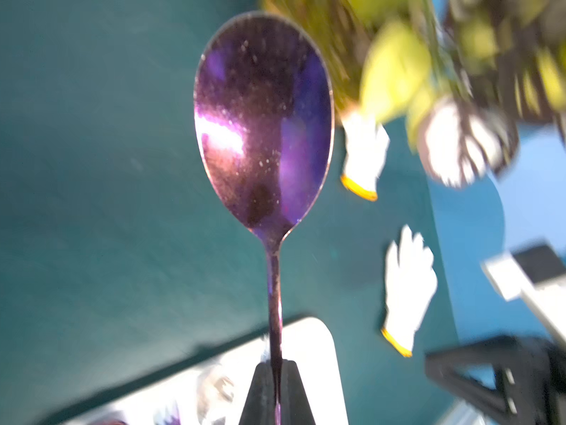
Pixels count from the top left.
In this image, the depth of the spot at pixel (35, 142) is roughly 190mm.
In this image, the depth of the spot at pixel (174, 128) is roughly 253mm.
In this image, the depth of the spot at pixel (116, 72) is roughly 232mm.
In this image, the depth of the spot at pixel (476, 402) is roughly 203mm.
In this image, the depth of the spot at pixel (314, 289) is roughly 317mm.
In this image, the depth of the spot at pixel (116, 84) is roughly 230mm.
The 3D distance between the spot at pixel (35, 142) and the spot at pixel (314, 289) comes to 311mm.
